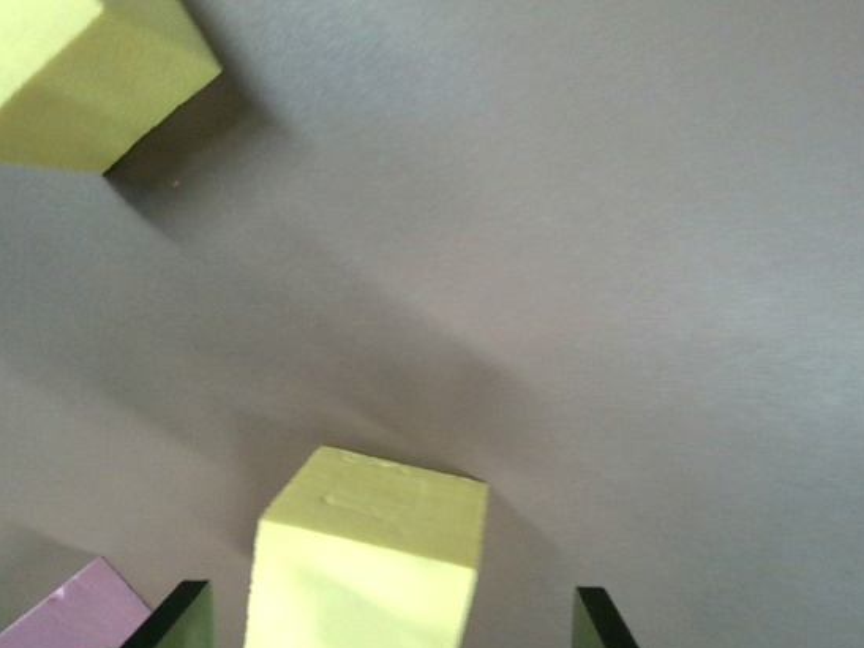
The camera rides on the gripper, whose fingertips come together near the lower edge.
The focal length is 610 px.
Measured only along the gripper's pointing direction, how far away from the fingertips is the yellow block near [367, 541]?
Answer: 1.0 centimeters.
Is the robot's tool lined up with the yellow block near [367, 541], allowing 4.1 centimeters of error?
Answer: Yes.
